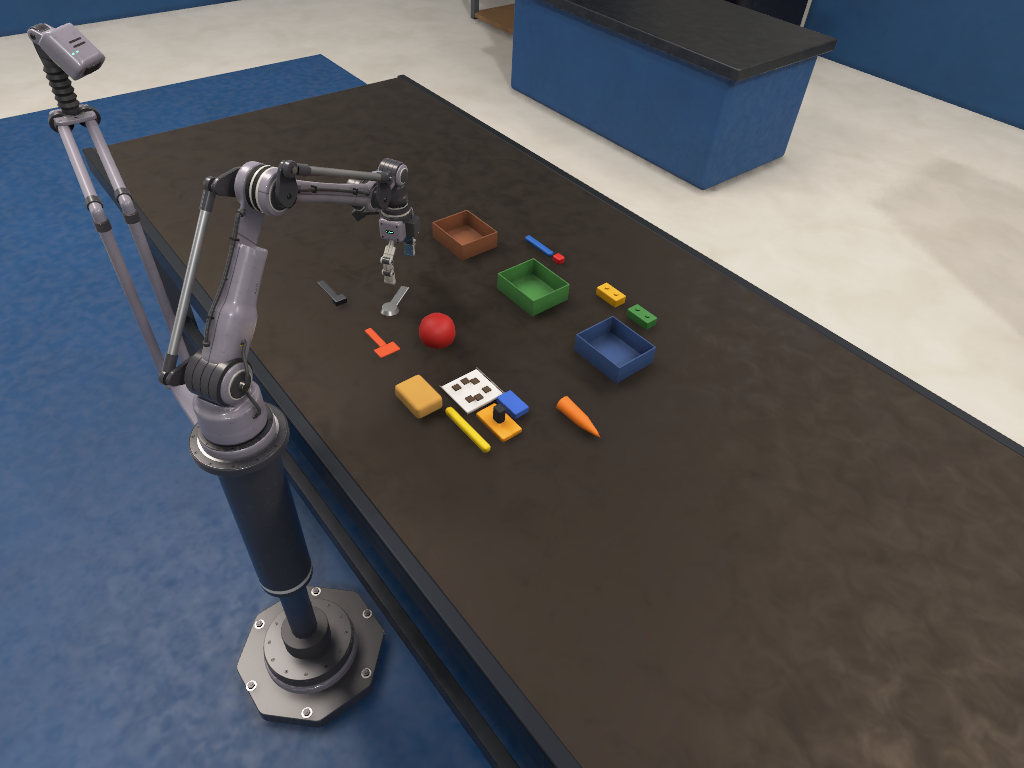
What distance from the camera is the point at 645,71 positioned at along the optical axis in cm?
375.5

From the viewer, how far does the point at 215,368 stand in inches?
43.15

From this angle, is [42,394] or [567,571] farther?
[42,394]

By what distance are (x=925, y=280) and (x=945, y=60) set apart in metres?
2.55

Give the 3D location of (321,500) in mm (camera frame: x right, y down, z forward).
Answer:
(-518, 317, 1888)

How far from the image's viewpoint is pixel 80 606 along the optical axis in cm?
192.5

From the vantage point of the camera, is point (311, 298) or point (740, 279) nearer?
point (311, 298)

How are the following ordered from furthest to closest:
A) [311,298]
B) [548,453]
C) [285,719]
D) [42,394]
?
[42,394] > [285,719] > [311,298] > [548,453]

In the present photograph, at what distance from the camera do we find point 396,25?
5.51m

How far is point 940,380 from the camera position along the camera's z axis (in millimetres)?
2786

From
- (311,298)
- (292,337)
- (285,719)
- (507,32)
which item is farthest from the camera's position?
(507,32)

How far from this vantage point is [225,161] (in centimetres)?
202.5

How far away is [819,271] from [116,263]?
3045 mm

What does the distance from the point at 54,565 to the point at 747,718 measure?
1957 mm

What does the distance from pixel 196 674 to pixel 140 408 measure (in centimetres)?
105.9

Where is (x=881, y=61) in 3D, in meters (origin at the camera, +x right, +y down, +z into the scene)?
(2.736, -2.388, 5.137)

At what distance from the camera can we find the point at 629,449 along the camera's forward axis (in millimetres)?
1306

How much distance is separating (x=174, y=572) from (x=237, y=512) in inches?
34.95

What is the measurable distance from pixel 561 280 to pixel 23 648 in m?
1.71

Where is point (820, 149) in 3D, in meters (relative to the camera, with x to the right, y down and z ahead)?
(1.896, -1.441, 4.262)

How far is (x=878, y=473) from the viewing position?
1.29 m

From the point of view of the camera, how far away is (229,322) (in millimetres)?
1089

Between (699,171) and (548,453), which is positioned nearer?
(548,453)
